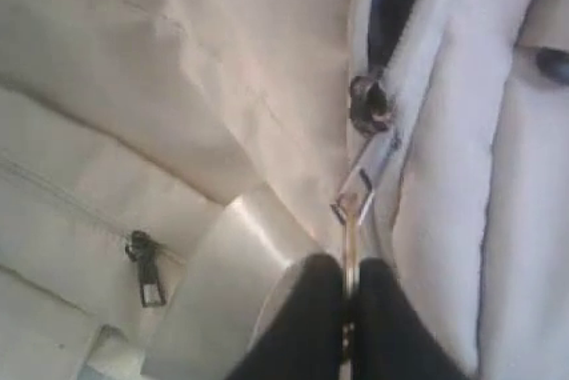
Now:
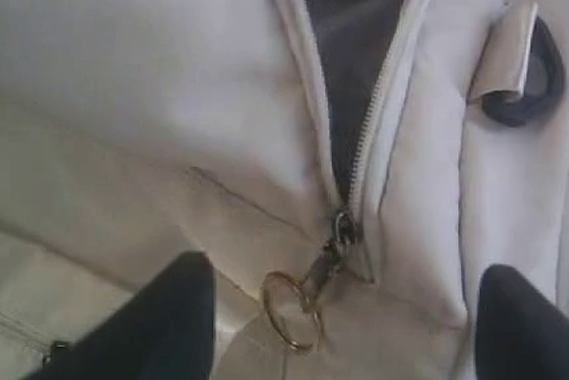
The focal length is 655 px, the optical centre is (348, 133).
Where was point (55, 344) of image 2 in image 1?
[134, 234]
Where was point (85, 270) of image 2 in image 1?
[156, 165]
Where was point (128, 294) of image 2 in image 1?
[200, 191]
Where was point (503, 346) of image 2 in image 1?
on the gripper
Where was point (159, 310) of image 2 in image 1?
on the gripper
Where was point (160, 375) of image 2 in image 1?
on the gripper
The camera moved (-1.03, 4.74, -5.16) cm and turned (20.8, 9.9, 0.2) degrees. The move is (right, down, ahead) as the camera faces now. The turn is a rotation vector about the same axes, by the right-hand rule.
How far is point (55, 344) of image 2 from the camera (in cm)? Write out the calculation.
In image 1: (134, 234)
Lens distortion: small
Without the rotation = (134, 234) rotated by (-20.8, -9.9, -0.2) degrees = (-43, 528)
Shift in y = 528 - 344 = 184 px
Pixels from centre = 528 - 133 = 395 px
Depth = (focal length * move down - pixels from centre * move ahead) / shift = (655 * 4.74 - 395 * (-5.16)) / 184 = (3104.7 - (-2038.2)) / 184 = 5142.9 / 184 = 28.0 cm
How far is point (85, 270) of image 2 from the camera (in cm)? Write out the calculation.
In image 1: (156, 165)
Lens distortion: small
Without the rotation = (156, 165) rotated by (-20.8, -9.9, -0.2) degrees = (-1, 433)
Shift in y = 433 - 270 = 163 px
Pixels from centre = 433 - 133 = 300 px
Depth = (focal length * move down - pixels from centre * move ahead) / shift = (655 * 4.74 - 300 * (-5.16)) / 163 = (3104.7 - (-1548)) / 163 = 4652.7 / 163 = 28.5 cm
